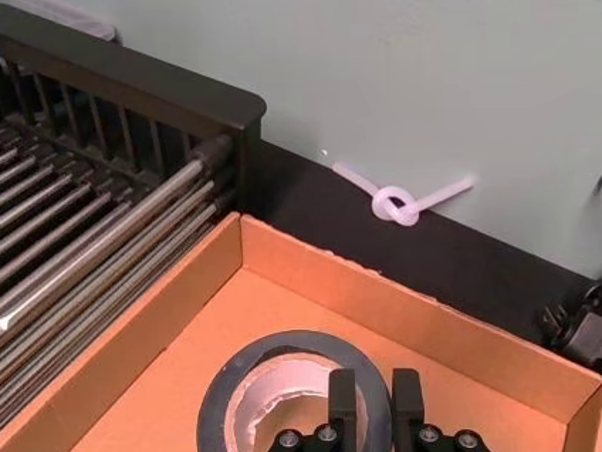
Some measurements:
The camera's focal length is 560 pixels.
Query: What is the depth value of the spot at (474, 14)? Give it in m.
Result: 0.274
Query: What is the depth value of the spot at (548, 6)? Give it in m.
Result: 0.250
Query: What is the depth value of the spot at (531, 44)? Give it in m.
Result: 0.265
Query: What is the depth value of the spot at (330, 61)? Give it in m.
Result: 0.347
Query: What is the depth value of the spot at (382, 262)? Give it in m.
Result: 0.332
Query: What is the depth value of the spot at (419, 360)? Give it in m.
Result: 0.282
